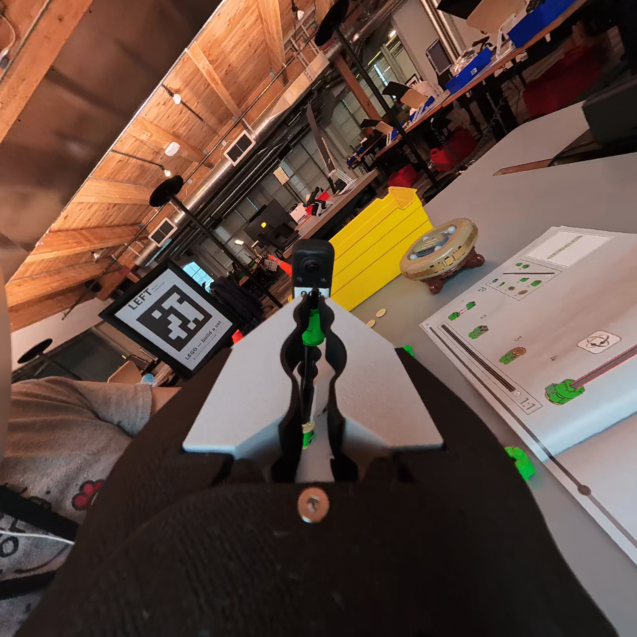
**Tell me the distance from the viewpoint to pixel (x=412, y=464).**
Around 6.0 cm

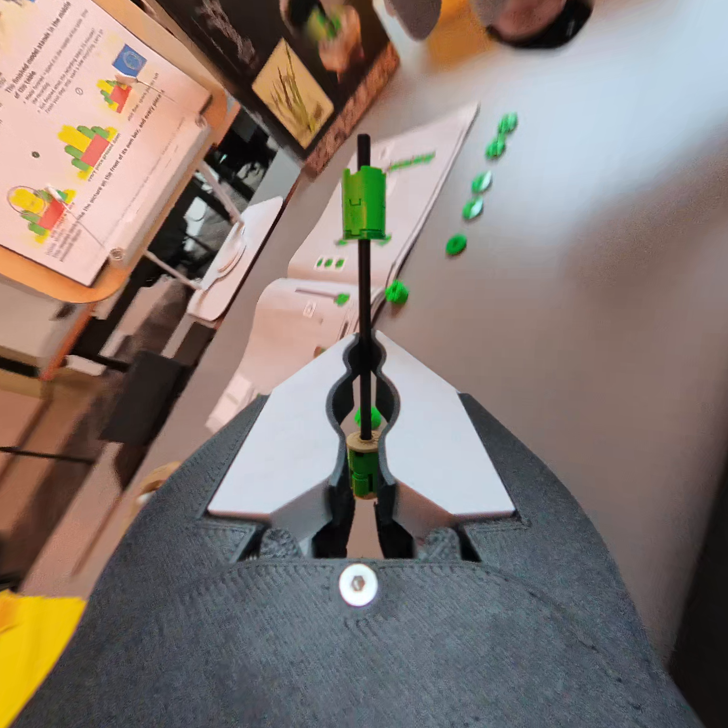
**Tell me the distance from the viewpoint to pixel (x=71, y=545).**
Around 47.4 cm

